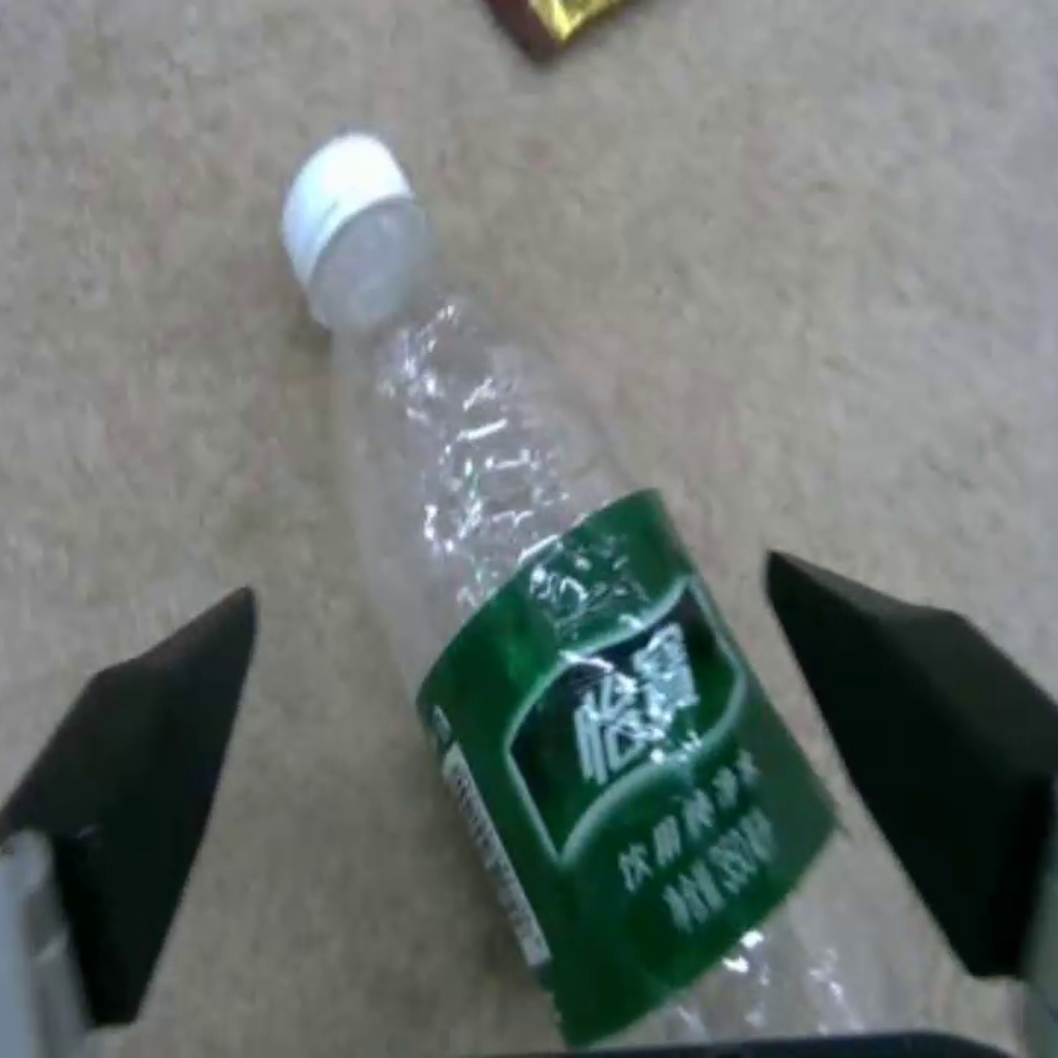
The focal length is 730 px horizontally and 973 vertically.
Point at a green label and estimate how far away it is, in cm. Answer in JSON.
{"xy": [645, 810], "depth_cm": 10.8}
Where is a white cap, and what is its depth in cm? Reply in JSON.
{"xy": [351, 174], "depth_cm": 16.2}
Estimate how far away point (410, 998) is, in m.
0.145
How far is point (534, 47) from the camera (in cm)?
24.4
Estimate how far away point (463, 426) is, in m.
0.145
